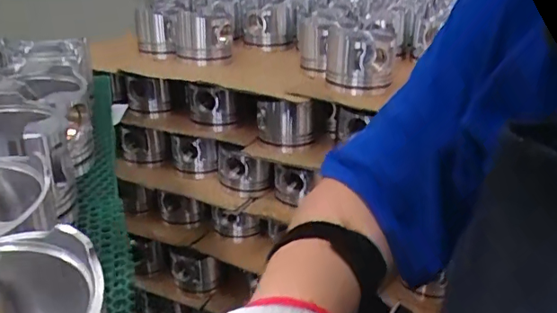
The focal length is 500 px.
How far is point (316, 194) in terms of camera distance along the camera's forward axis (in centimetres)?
33.9

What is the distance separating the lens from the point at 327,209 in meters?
0.320

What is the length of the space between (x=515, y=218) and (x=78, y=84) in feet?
1.469

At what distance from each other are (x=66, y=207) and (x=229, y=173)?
498 millimetres

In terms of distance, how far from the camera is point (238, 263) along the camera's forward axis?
961 mm

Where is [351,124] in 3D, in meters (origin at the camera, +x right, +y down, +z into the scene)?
(0.117, -0.051, 0.796)

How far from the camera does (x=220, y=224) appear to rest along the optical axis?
969mm

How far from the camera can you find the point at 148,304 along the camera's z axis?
102.4 cm

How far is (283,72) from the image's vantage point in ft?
3.511

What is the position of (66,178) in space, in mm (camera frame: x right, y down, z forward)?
(-180, 19, 425)

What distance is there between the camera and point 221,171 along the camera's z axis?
96.4 cm

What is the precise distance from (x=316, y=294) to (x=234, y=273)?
0.748 meters

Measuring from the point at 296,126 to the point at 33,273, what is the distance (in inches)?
24.56

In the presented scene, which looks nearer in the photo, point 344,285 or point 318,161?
point 344,285

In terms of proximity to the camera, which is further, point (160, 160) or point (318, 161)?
point (160, 160)

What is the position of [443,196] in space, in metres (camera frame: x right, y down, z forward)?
(0.093, 0.023, 0.282)

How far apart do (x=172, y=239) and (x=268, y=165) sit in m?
0.296

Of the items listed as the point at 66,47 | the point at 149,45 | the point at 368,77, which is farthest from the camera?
the point at 149,45

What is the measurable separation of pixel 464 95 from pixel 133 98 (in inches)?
32.27

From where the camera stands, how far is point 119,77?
945mm

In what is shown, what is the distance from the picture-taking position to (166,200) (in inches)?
38.90

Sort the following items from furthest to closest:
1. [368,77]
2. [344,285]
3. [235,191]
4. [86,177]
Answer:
1. [235,191]
2. [368,77]
3. [86,177]
4. [344,285]

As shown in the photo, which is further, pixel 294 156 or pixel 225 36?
pixel 225 36
